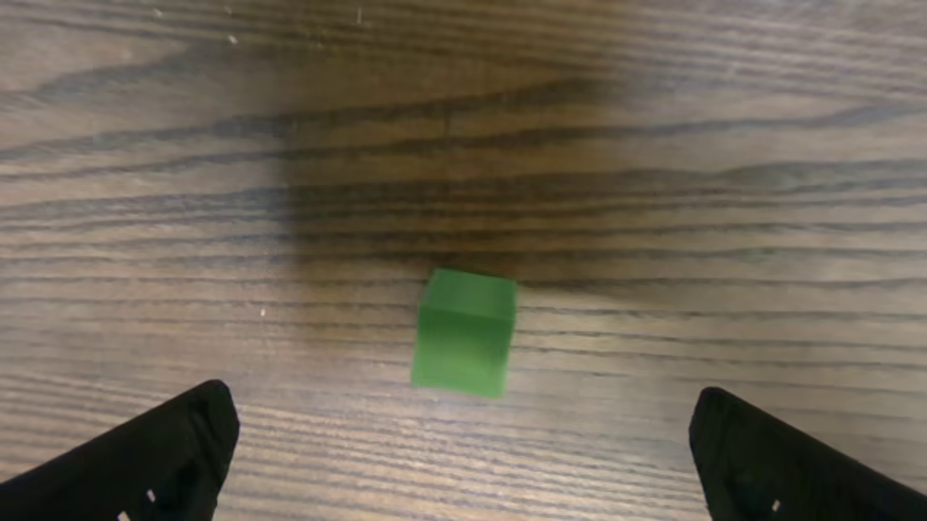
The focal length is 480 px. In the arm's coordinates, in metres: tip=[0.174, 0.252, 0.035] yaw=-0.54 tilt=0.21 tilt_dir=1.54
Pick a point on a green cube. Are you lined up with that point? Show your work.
Green cube: pixel (464, 332)
Where the gripper would land: (473, 356)
Error right in the picture: about -0.003 m
Error up in the picture: about 0.007 m
Picture right, in the arm's axes = (cos(yaw), sin(yaw)) = (cos(-0.54), sin(-0.54)) = (0.858, -0.514)
Picture up, in the arm's axes = (-sin(yaw), cos(yaw)) = (0.514, 0.858)
Move = error right * picture right + error up * picture up = -0.003 * (0.858, -0.514) + 0.007 * (0.514, 0.858) = (0.001, 0.008) m
New position = tip + move = (0.174, 0.252) + (0.001, 0.008) = (0.175, 0.260) m
Length of the move = sqrt(0.001^2 + 0.008^2) = 0.008 m
Lined up (within 0.02 m)? 0.008 < 0.02, so yes
